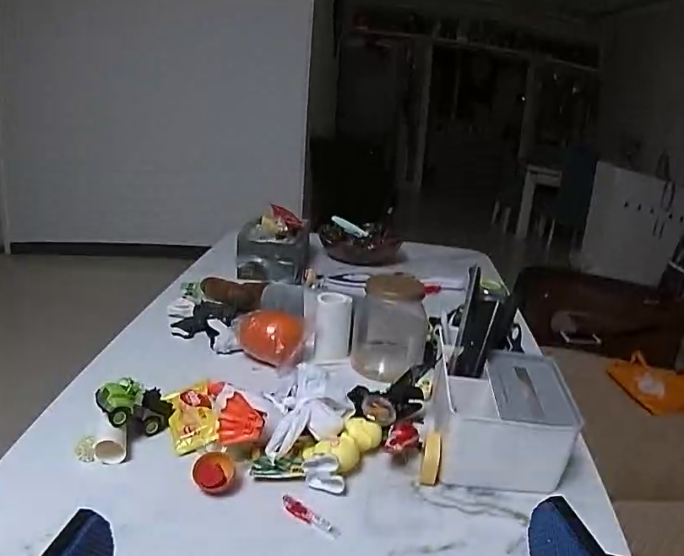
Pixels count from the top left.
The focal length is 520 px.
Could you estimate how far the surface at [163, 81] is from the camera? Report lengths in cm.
317.1 cm
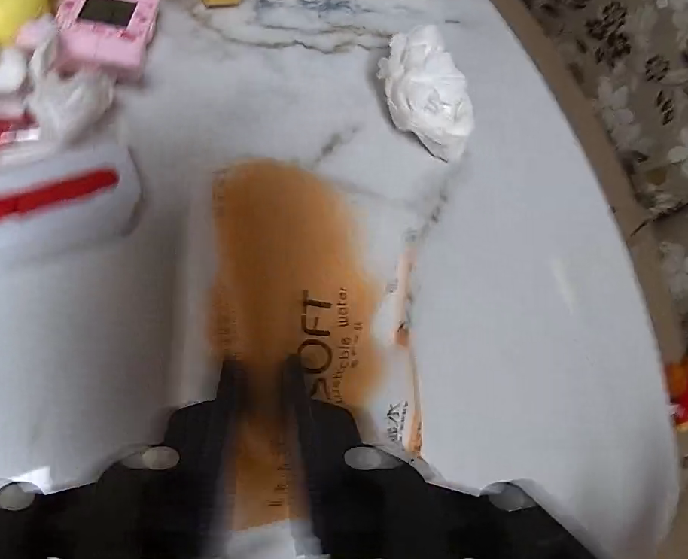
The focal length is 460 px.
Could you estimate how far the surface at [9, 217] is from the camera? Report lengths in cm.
13.7 cm
